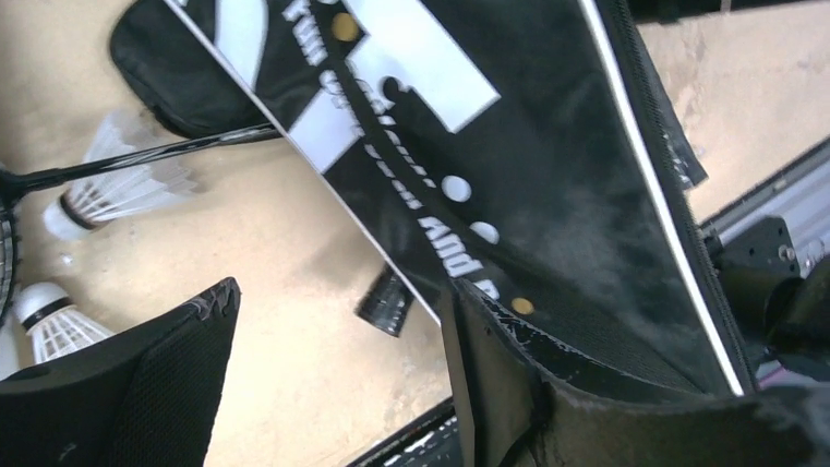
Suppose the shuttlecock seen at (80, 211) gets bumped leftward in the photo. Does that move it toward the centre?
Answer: No.
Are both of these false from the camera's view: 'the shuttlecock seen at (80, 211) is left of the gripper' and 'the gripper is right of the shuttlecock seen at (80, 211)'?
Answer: No.
